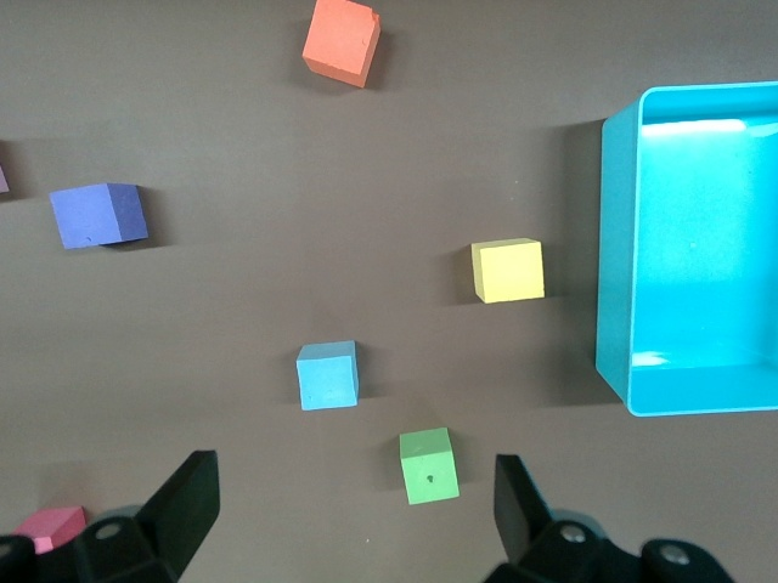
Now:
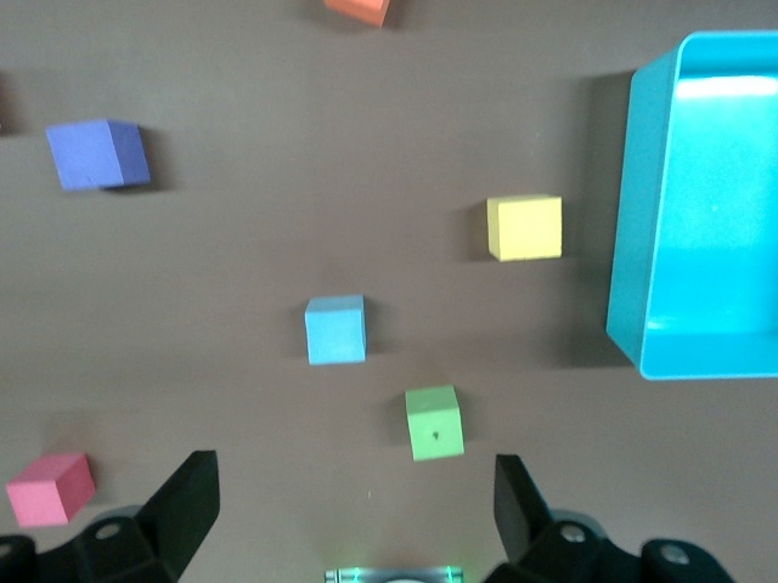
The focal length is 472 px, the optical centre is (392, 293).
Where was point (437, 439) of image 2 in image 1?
[431, 482]
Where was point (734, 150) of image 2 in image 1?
[706, 189]
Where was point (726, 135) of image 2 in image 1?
[697, 176]
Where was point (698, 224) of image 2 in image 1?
[677, 260]
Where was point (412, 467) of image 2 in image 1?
[408, 511]
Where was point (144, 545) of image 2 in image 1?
on the gripper
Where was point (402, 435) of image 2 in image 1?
[397, 479]
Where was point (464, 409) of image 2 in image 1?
[458, 451]
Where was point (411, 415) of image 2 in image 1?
[405, 459]
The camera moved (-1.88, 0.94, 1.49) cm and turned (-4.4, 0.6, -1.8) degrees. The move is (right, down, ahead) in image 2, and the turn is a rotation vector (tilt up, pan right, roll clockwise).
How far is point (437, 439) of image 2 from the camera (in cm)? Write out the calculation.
In image 1: (431, 482)
Lens distortion: small
With the camera's turn undone = (431, 482) rotated by (4.4, -0.6, 1.8) degrees = (420, 442)
Shift in x = 420 - 437 = -17 px
Pixels from centre = 420 - 392 = 28 px
Depth = (focal length · move right - pixels from centre · move ahead) / shift = (472 · (-1.88) - 28 · 1.49) / (-17) = (-887.36 - 41.72) / (-17) = -929.08 / (-17) = 54.7 cm
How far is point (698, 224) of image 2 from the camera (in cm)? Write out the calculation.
In image 1: (677, 260)
Lens distortion: small
With the camera's turn undone = (677, 260) rotated by (4.4, -0.6, 1.8) degrees = (674, 233)
Shift in x = 674 - 698 = -24 px
Pixels from centre = 674 - 392 = 282 px
Depth = (focal length · move right - pixels from centre · move ahead) / shift = (472 · (-1.88) - 282 · 1.49) / (-24) = (-887.36 - 420.18) / (-24) = -1307.54 / (-24) = 54.5 cm
